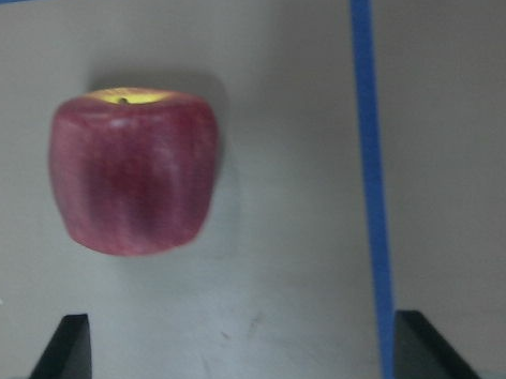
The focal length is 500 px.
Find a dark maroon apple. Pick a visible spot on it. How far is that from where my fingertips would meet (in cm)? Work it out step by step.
Where the fingertips would meet: pixel (238, 323), depth ≈ 16.0 cm
Dark maroon apple: pixel (134, 149), depth ≈ 22.9 cm
Forward = object depth - fingertip depth = 22.9 - 16.0 = 6.9 cm
Right of the fingertips ≈ -4.3 cm
Down from the fingertips ≈ -5.6 cm
Straight-line distance = sqrt(forward^2 + right^2 + down^2) = sqrt(6.9^2 + (-4.3)^2 + (-5.6)^2) = 9.9 cm
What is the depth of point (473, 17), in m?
0.243
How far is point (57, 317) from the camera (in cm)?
28.8
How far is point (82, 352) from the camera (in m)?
0.137
